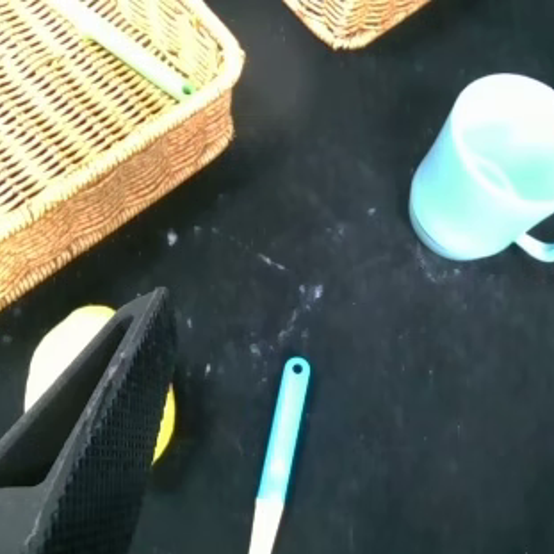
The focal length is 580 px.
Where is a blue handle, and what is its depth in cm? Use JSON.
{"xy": [294, 374], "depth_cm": 31.4}
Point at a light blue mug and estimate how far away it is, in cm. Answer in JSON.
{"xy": [505, 170], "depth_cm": 34.9}
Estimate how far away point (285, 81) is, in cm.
38.6
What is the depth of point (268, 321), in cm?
33.7
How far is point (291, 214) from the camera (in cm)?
35.9
